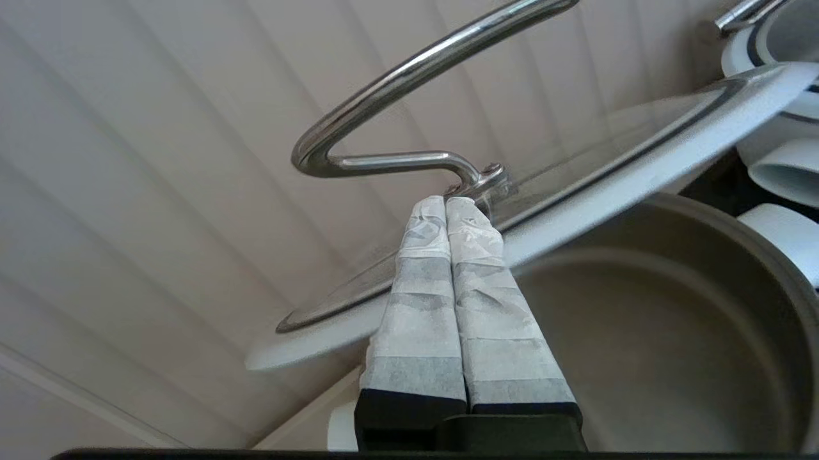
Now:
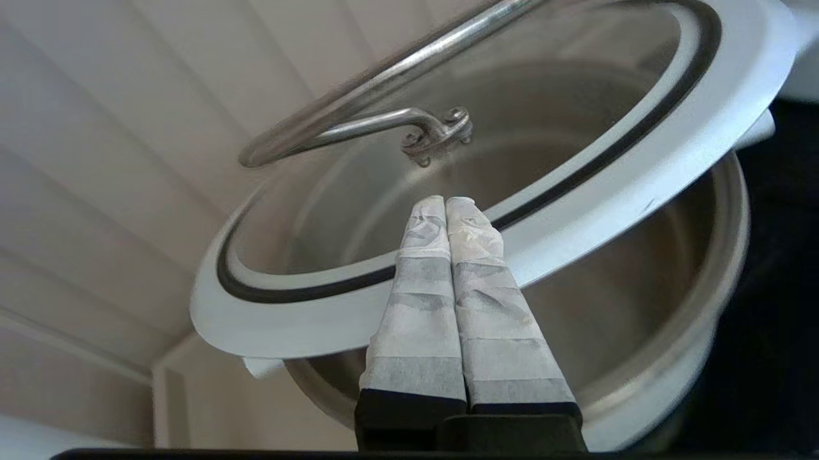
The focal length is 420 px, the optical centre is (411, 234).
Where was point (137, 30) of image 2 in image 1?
[255, 174]
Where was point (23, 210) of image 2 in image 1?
[148, 322]
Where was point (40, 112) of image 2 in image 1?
[174, 242]
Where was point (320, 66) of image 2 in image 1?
[401, 189]
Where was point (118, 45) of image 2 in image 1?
[239, 186]
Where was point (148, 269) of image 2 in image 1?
[239, 371]
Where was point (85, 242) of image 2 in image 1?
[191, 348]
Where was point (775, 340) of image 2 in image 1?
out of view
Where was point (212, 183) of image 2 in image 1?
[302, 293]
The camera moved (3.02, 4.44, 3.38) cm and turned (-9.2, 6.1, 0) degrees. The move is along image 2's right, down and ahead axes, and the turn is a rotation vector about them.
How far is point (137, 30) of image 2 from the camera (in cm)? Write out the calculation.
In image 1: (255, 174)
Lens distortion: small
Without the rotation = (255, 174) rotated by (9.2, -6.1, 0) degrees = (195, 98)
Shift in y = 98 − 30 = 68 px
Pixels from centre = 98 − 234 = -136 px
Depth = (focal length × move down − pixels from centre × move ahead) / shift = (420 × 4.44 − (-136) × 3.38) / 68 = (1864.8 − (-459.68)) / 68 = 2324.48 / 68 = 34.2 cm
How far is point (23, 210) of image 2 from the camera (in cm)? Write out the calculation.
In image 1: (148, 322)
Lens distortion: small
Without the rotation = (148, 322) rotated by (9.2, -6.1, 0) degrees = (88, 257)
Shift in x = 88 − 23 = 65 px
Pixels from centre = 88 − 411 = -323 px
Depth = (focal length × move right − pixels from centre × move ahead) / shift = (420 × 3.02 − (-323) × 3.38) / 65 = (1268.4 − (-1091.74)) / 65 = 2360.14 / 65 = 36.3 cm
